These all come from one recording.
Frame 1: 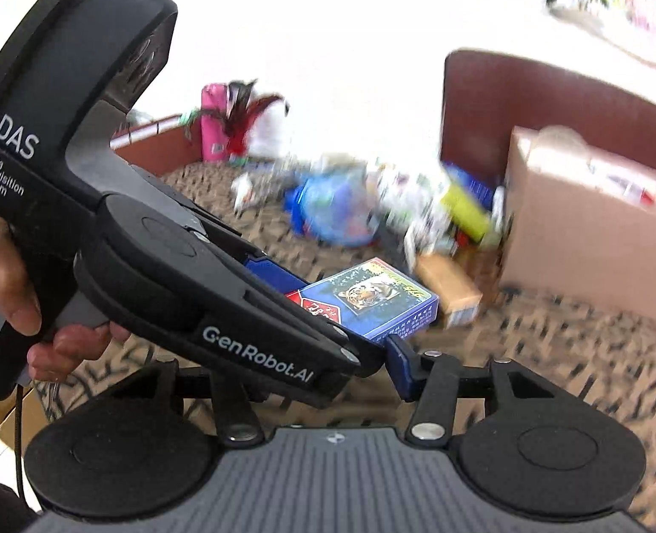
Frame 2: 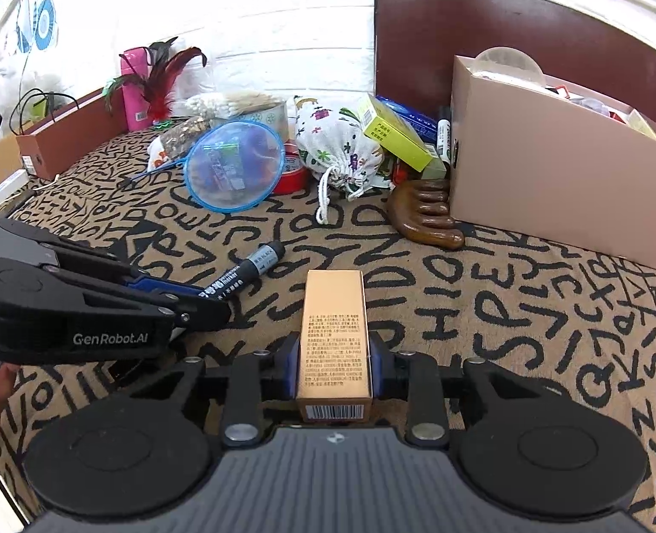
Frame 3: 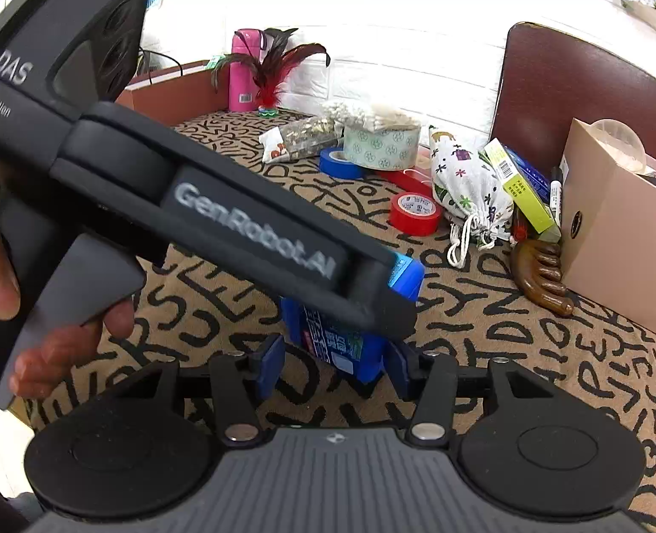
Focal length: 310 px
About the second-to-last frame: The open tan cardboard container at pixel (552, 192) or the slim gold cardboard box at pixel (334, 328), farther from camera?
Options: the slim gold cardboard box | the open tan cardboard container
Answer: the open tan cardboard container
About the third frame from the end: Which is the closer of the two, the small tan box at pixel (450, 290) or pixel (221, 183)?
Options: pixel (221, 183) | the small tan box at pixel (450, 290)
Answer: the small tan box at pixel (450, 290)
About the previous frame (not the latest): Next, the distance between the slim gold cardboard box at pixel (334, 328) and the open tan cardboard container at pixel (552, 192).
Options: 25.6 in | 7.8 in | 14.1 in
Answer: 7.8 in
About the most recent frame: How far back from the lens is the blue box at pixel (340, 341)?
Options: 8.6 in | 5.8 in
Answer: 5.8 in
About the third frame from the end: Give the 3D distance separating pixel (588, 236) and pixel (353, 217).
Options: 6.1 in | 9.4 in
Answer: 9.4 in
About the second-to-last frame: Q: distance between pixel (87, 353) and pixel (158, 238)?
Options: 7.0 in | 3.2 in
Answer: 7.0 in
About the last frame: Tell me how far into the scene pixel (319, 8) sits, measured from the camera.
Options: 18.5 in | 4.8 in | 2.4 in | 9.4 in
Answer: 18.5 in
